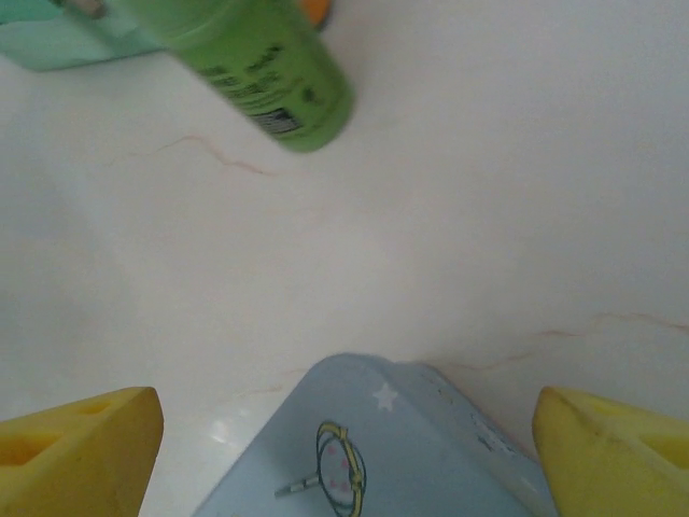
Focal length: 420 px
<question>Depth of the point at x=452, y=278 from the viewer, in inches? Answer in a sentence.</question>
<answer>The range from the camera to the point at x=452, y=278 is 7 in.</answer>
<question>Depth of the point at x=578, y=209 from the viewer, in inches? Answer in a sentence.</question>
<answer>The range from the camera to the point at x=578, y=209 is 6 in.</answer>
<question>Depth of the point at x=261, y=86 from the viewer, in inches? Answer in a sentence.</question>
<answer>The range from the camera to the point at x=261, y=86 is 6 in.</answer>
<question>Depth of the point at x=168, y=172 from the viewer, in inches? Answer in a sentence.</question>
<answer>The range from the camera to the point at x=168, y=172 is 10 in.</answer>
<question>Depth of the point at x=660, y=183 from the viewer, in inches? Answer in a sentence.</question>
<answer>The range from the camera to the point at x=660, y=183 is 6 in.</answer>
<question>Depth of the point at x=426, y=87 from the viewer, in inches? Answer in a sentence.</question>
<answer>The range from the camera to the point at x=426, y=87 is 8 in.</answer>
